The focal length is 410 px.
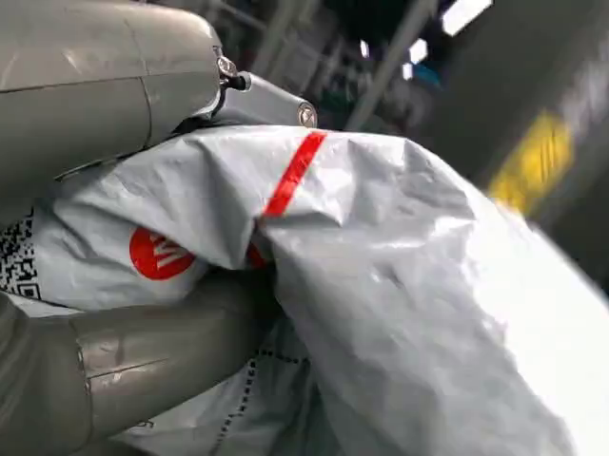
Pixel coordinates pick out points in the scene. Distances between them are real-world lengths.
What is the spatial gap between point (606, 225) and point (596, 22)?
10.0 cm

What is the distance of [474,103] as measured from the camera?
0.703 feet

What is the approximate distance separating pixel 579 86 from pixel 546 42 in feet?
0.09

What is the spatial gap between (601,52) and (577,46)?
11 millimetres

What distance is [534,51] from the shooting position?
203mm

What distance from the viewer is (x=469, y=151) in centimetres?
22.2

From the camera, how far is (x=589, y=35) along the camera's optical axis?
0.645 ft

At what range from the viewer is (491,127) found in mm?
216

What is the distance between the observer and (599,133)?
0.21m

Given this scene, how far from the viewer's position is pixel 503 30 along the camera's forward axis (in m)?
0.20

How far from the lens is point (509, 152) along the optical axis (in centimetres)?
21.8

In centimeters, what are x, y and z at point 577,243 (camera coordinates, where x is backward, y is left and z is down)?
(-22.4, -14.5, 0.8)

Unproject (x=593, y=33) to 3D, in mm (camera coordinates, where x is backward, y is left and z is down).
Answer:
(-196, -134, -91)

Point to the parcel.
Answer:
[422, 295]

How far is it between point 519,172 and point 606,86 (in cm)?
5.3
